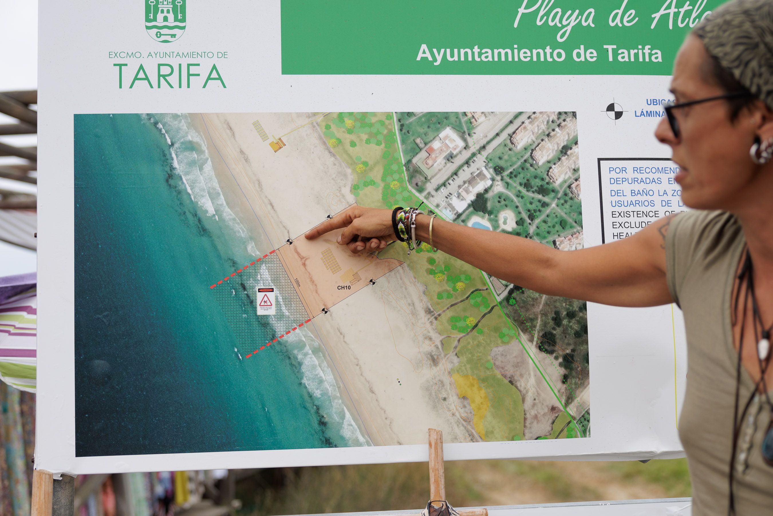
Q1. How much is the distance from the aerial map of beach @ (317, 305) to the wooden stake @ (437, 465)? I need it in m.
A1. Approximately 0.34 m.

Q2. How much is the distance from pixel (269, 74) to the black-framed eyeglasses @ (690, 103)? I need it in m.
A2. Approximately 0.72 m.

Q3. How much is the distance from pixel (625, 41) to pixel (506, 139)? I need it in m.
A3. Approximately 0.29 m.

